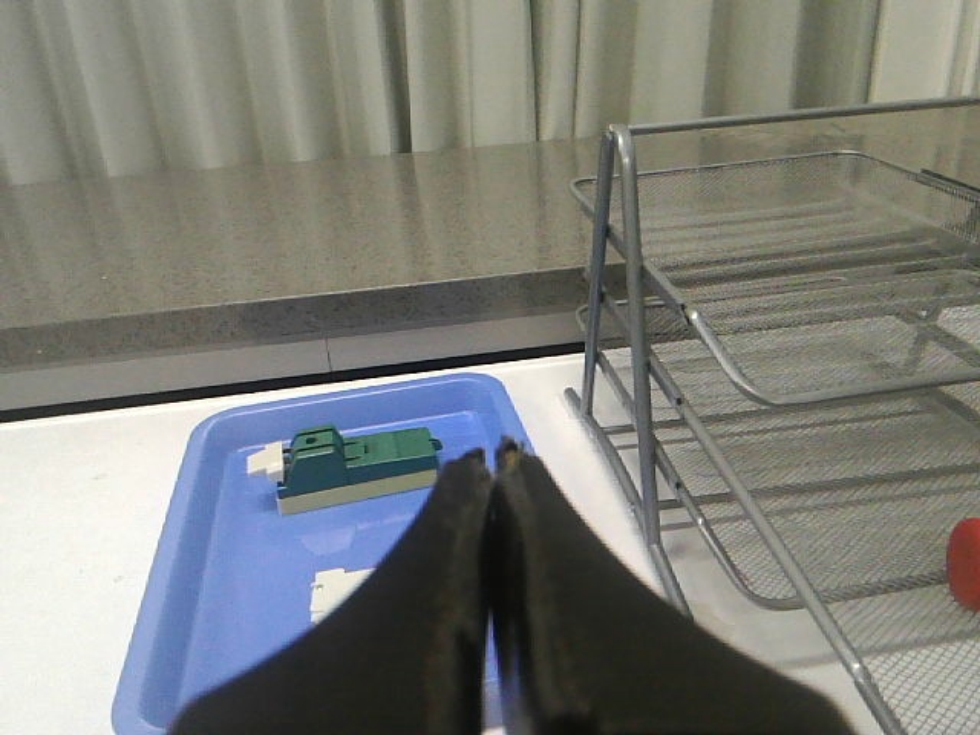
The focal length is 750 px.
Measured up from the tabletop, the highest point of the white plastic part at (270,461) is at 0.04m.
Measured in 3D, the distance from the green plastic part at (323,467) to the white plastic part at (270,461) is 0.04m.
